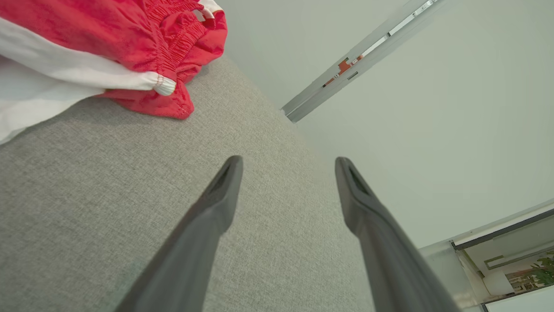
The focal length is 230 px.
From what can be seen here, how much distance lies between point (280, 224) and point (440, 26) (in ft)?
2.281

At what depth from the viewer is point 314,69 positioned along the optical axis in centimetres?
69.7

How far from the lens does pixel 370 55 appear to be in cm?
65.6

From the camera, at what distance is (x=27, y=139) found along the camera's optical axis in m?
0.136

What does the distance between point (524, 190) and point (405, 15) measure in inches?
34.17

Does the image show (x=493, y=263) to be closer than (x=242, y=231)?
No

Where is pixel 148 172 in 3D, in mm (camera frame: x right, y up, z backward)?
(-101, -13, -181)

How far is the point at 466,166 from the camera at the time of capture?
0.829 meters

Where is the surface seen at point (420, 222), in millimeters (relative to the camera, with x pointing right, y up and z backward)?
(662, -308, -1034)

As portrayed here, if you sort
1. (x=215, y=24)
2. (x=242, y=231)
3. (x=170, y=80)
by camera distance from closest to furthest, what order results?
(x=170, y=80)
(x=242, y=231)
(x=215, y=24)

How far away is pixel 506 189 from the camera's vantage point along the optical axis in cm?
86.3

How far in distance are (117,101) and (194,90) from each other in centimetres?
9.6

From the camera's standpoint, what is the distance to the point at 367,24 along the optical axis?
1.998ft

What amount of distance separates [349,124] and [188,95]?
25.67 inches

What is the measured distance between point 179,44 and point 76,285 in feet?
0.714

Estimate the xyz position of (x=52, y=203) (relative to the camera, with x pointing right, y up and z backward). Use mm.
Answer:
(-133, -28, -132)

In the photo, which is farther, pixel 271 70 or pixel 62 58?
pixel 271 70

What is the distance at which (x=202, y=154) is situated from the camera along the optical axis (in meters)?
0.228

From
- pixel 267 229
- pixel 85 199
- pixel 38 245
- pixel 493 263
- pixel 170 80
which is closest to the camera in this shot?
pixel 38 245

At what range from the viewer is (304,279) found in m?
0.241

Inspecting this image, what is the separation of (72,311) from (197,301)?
0.367ft

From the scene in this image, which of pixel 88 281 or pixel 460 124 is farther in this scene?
pixel 460 124

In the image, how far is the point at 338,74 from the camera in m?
0.699
